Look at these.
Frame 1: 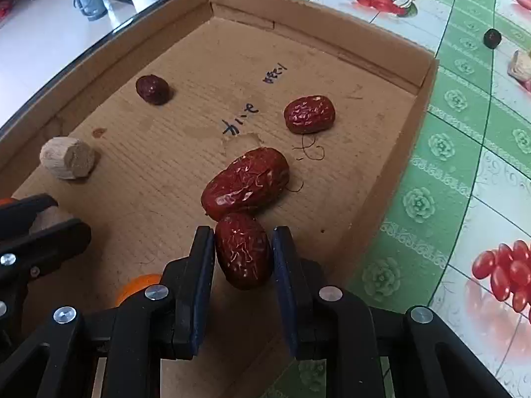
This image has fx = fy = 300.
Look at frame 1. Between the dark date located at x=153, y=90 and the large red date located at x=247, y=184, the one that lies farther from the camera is the dark date.
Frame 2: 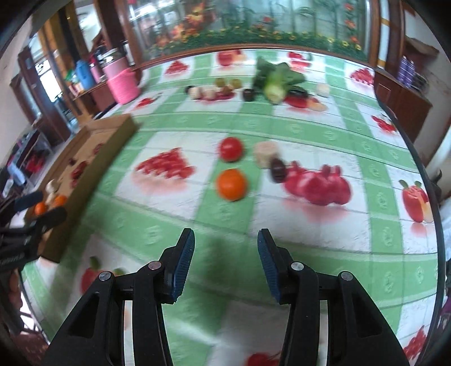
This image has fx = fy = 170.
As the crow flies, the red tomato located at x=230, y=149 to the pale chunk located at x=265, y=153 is 0.039 m.
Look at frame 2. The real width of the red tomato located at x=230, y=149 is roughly 0.032 m.
